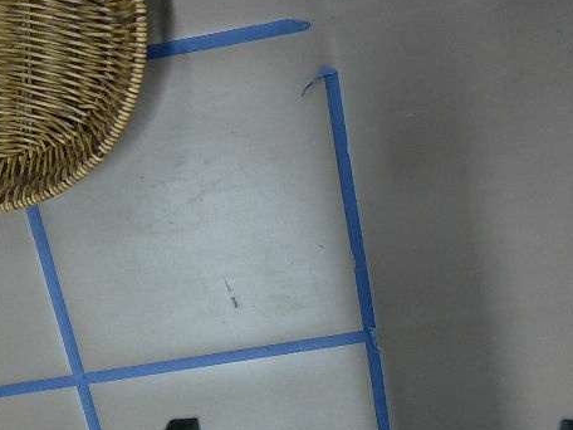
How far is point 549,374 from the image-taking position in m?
0.457

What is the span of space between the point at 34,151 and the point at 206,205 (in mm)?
128

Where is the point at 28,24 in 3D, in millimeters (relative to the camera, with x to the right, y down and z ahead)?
(-177, -130, 422)

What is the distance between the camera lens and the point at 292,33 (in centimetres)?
41.6

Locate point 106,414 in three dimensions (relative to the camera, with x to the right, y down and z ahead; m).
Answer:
(-0.150, 0.166, 0.494)

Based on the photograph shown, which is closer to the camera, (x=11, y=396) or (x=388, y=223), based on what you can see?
(x=388, y=223)

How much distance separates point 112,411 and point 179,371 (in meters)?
0.069

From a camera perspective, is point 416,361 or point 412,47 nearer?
point 412,47

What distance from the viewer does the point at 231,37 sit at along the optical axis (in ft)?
1.375

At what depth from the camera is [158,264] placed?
46.1cm

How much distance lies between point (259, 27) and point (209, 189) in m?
0.121

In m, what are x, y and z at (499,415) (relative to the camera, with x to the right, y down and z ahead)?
(0.176, 0.166, 0.469)

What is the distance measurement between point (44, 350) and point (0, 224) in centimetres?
10.7

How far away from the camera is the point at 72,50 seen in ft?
1.386

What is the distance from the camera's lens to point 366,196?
0.437 metres

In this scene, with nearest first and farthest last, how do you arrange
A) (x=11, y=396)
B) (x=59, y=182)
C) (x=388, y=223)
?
(x=59, y=182) < (x=388, y=223) < (x=11, y=396)

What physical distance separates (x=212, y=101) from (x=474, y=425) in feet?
1.093

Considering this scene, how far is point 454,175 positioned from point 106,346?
305 mm

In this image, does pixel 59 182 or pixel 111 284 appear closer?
pixel 59 182

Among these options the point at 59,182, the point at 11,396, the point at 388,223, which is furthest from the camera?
the point at 11,396

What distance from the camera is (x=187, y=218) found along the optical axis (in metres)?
0.451

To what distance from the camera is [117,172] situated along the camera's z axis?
1.466ft

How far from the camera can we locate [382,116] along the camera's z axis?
16.66 inches
